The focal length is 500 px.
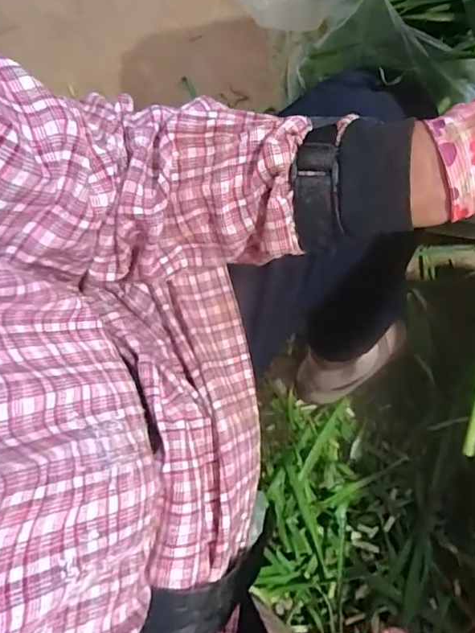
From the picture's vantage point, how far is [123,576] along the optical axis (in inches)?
10.81

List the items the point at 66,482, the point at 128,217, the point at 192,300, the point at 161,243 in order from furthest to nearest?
the point at 192,300, the point at 161,243, the point at 128,217, the point at 66,482

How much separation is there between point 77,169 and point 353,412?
1.873 ft

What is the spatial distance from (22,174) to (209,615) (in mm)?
271

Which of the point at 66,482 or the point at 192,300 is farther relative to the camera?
the point at 192,300

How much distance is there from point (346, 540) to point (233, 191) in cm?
52.6

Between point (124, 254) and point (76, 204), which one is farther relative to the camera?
point (124, 254)

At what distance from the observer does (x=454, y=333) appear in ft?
2.25

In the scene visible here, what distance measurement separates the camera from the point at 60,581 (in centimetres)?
22.7

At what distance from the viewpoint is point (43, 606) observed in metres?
0.22

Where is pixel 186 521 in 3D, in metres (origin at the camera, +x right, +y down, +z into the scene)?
(-0.024, 0.111, 0.325)

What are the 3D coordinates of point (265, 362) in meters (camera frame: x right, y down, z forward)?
(0.050, 0.055, 0.769)

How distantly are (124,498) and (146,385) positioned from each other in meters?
0.09

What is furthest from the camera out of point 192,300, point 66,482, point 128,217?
point 192,300

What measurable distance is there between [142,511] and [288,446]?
478 mm

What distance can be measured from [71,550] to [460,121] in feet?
0.88

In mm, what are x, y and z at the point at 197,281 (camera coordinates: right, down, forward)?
(-27, -34, 408)

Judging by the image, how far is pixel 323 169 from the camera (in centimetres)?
27.3

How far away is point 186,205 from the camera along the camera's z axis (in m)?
0.30

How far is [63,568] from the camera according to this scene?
0.23 metres

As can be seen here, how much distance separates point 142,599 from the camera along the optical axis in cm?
29.0

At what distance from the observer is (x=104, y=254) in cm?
31.4
